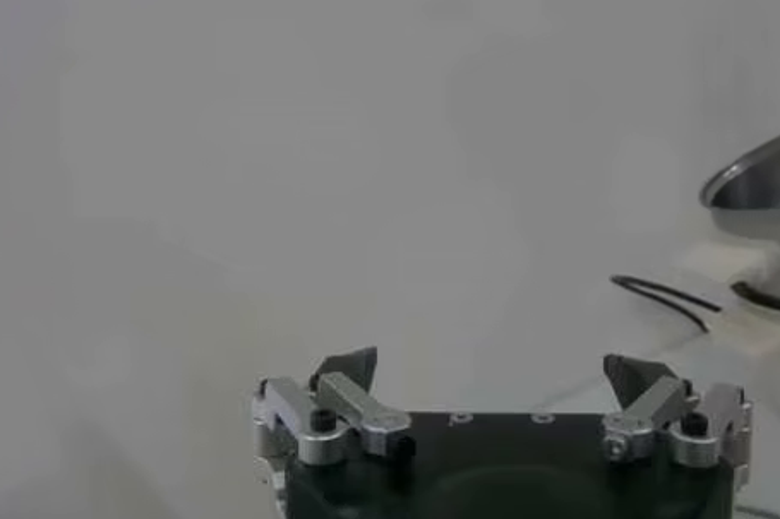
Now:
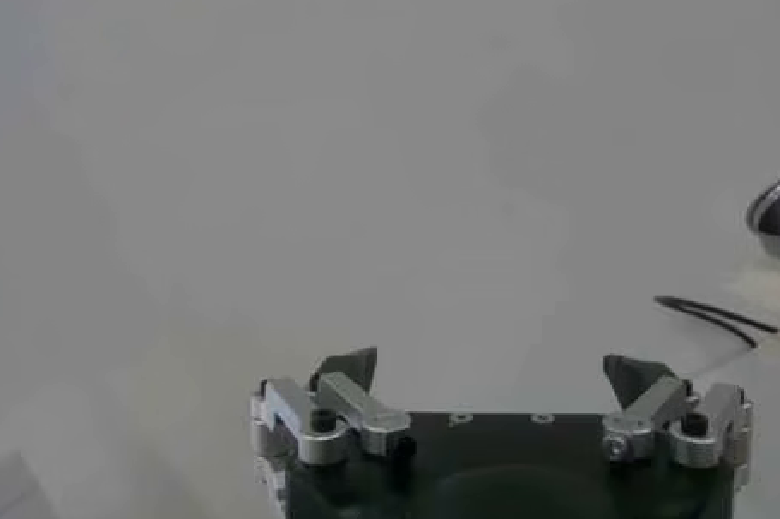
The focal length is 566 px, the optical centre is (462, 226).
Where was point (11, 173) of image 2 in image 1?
out of view
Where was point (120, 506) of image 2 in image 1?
[53, 475]
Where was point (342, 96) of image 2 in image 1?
[301, 59]
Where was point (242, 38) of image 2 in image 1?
out of view
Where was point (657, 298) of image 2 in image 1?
[612, 278]
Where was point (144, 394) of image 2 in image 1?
[82, 360]
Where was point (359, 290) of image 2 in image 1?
[312, 259]
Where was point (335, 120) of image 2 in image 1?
[293, 83]
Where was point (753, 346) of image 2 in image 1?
[702, 327]
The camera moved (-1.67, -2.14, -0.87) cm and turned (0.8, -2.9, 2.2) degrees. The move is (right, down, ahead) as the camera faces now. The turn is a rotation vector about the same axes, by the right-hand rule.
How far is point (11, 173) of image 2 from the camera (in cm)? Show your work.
Match in image 1: out of view, so can't triangulate
Depth: about 61.9 cm
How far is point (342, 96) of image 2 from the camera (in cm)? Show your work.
Match in image 1: (301, 59)
Lens distortion: small
With the camera's turn undone = (301, 59) rotated by (-0.8, 2.9, -2.2) degrees = (326, 75)
Disparity in y = 75 - 96 = -21 px
Pixels from centre = 75 - 226 = -151 px
Depth = (focal length * move down - pixels from centre * move ahead) / disparity = (566 * (-2.14) - (-151) * (-0.87)) / (-21) = (-1211.24 - 131.37) / (-21) = -1342.61 / (-21) = 63.9 cm
